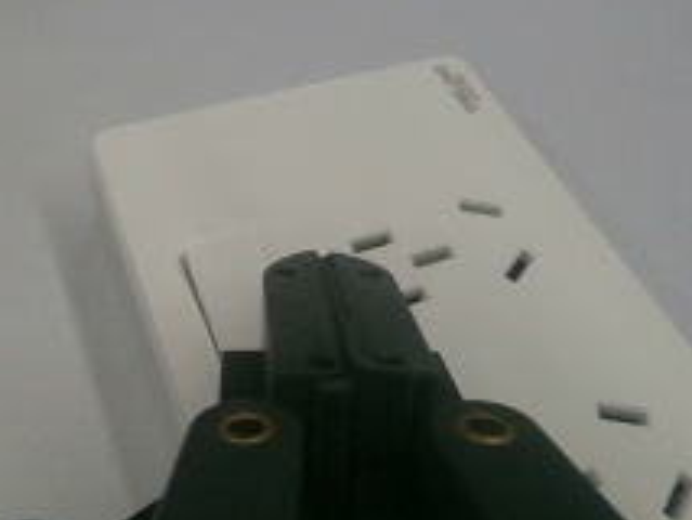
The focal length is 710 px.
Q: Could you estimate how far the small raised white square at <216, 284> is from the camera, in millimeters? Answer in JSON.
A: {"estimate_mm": 119}
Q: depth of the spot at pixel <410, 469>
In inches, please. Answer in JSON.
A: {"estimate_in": 3.0}
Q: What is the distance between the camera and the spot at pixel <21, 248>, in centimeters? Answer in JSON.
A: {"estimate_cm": 14.5}
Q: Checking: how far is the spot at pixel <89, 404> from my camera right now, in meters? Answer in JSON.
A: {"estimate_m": 0.129}
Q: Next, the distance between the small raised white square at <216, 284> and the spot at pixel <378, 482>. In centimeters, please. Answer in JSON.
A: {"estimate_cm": 5.3}
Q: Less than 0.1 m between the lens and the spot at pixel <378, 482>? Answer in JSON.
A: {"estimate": true}
